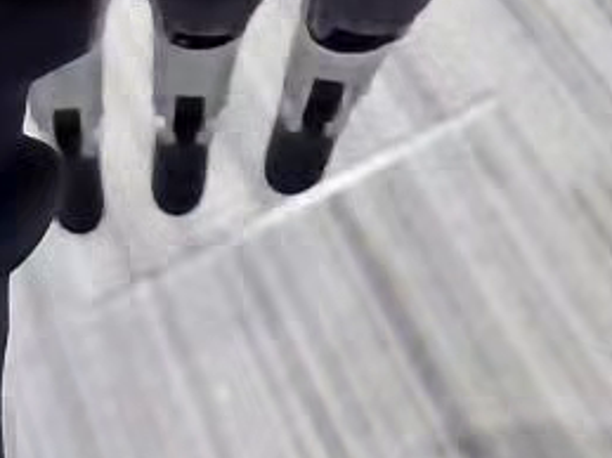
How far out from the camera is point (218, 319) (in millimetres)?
510

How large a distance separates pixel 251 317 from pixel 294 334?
3.3cm

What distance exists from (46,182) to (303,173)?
0.391 feet

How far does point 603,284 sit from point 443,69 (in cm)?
18.2

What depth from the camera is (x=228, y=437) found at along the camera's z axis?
477mm

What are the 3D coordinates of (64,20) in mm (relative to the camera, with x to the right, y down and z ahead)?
(-21, -18, 61)

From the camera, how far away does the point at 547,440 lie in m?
0.455

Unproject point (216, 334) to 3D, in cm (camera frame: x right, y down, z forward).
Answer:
(-6.4, 7.5, 50.6)

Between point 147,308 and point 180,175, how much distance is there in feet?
1.189

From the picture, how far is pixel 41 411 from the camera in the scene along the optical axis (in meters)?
0.506

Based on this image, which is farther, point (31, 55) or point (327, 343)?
point (327, 343)

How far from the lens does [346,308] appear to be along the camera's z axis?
49.9 centimetres

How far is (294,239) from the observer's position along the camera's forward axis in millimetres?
523

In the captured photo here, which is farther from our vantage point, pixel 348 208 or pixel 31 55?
pixel 348 208

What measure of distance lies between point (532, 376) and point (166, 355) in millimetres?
238

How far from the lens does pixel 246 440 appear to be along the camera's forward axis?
0.474 meters

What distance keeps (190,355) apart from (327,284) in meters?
0.109

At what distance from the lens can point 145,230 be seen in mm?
547

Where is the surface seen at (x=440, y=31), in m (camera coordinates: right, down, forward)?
(0.090, -0.138, 0.561)

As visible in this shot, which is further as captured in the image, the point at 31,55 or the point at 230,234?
the point at 230,234

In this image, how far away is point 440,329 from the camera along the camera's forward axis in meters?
0.486
